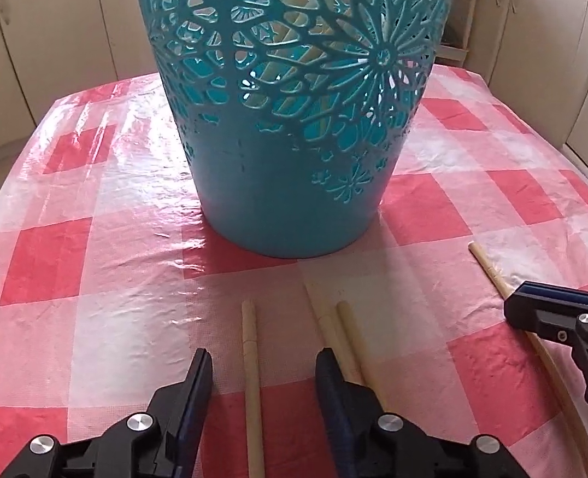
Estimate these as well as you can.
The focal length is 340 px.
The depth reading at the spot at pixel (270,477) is 9.5 cm.
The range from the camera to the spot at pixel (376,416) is 7.9 cm.
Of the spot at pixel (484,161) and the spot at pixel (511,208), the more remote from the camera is the spot at pixel (484,161).
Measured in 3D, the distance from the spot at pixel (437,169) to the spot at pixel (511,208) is 6.1 cm.
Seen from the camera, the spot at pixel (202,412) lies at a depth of 9.3 cm.
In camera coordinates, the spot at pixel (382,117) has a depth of 11.0 cm.
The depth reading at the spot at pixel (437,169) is 22.2 cm.
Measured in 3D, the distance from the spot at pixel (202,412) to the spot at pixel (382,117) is 11.5 cm.
